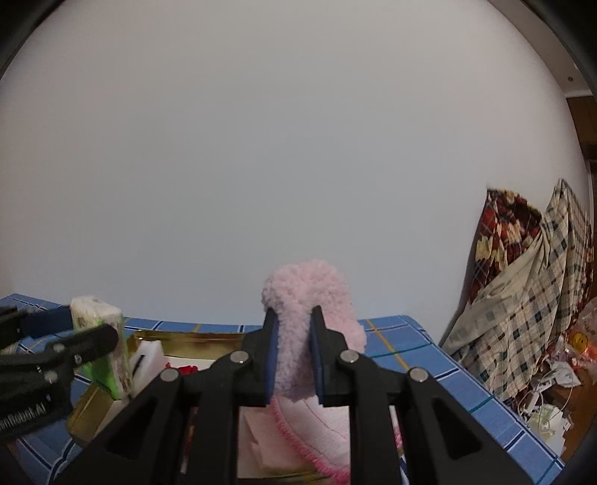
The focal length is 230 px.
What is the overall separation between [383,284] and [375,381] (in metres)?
0.401

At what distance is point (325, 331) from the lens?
0.310 ft

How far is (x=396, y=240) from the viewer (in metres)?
0.414

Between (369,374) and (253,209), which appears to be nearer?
(369,374)

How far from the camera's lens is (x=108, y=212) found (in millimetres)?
333

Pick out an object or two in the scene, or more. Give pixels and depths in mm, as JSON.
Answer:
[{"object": "tray", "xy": [178, 337], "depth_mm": 279}, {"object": "white sponge block", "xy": [149, 358], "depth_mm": 182}]

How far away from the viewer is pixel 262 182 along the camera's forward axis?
1.183 feet

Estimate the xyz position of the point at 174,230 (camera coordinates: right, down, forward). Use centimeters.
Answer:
(-20.4, -4.2, 36.0)

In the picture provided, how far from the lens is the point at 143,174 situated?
1.077 feet

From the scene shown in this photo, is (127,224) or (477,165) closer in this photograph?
(127,224)

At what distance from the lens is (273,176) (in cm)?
36.0

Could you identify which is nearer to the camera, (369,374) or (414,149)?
(369,374)

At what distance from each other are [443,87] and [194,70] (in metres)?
0.539

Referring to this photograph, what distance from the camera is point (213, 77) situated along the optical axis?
0.973 feet

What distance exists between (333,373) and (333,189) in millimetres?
344

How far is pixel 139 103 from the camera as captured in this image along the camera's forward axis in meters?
0.288

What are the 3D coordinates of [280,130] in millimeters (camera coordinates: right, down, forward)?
(-19, -205, 341)

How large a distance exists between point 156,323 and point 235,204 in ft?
0.914
